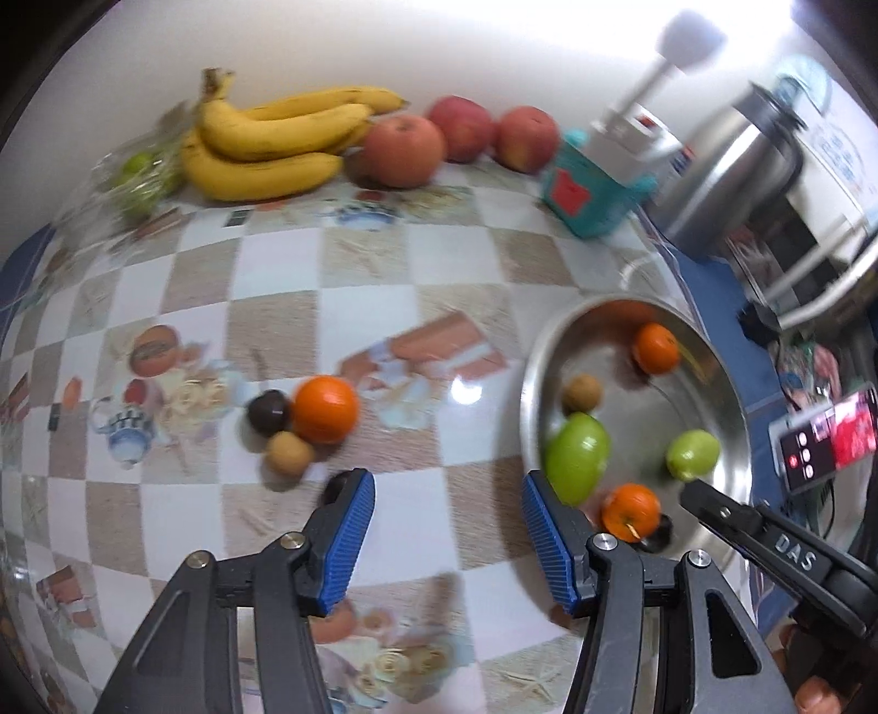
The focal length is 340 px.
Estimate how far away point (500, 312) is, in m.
0.232
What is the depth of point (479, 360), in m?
0.216
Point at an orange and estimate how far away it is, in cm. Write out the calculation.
Pixel: (324, 405)
Edge pixels: (325, 375), (325, 443)
Size in the image = 443 - 375 = 68 px
Real size ≈ 3.4 cm
Distance from the camera = focal length * real size / size in the image = 340 * 3.4 / 68 = 17.0 cm
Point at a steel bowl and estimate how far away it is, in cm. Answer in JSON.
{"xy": [645, 412], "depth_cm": 23.0}
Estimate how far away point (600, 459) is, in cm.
17.3
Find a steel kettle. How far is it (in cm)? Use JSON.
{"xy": [696, 214], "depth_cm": 28.9}
